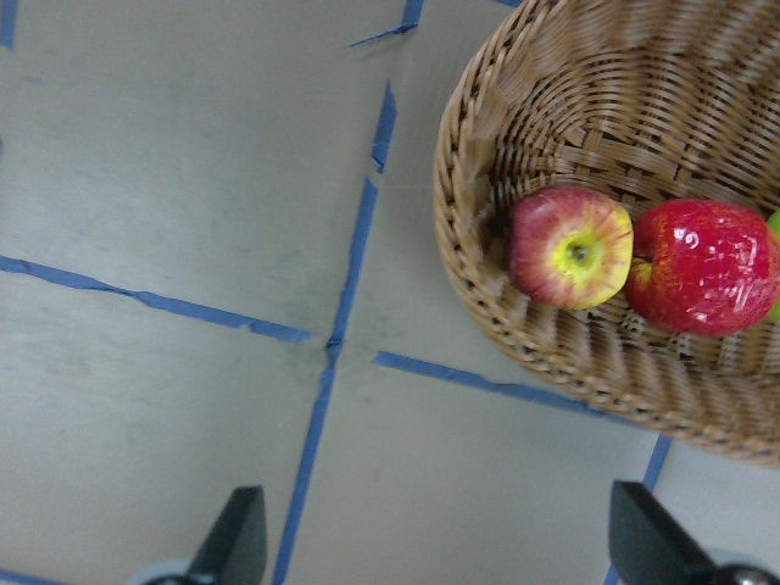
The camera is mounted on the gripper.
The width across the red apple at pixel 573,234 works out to 6.1 centimetres.
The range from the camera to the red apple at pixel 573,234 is 28.7 centimetres.
